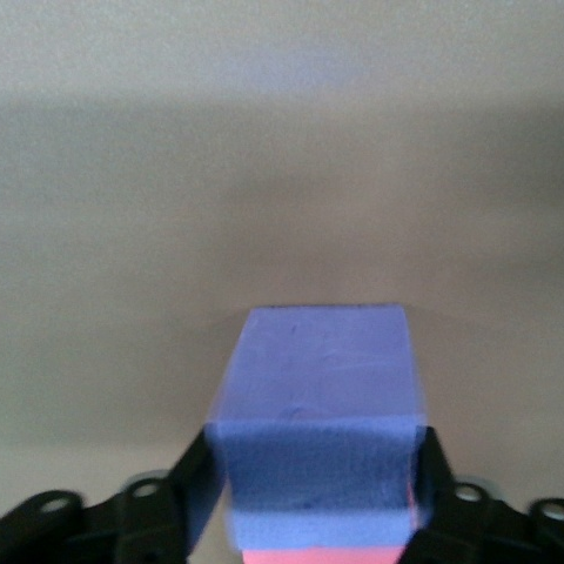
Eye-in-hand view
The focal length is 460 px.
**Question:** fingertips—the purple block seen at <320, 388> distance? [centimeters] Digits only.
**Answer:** 4.4

